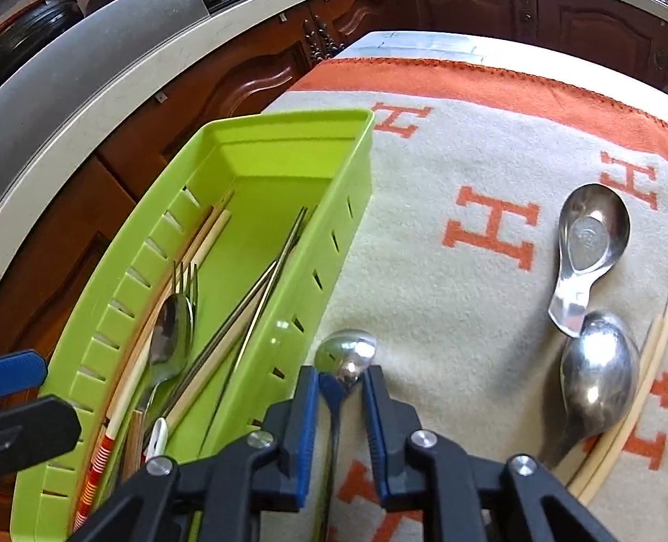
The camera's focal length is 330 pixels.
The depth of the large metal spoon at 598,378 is four inches.
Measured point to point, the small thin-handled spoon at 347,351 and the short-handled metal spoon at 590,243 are five inches apart.
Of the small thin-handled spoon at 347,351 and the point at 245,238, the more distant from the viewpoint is the point at 245,238.
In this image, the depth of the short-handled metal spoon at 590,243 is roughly five inches.
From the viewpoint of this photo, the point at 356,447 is four inches away.
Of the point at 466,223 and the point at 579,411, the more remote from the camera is the point at 466,223.
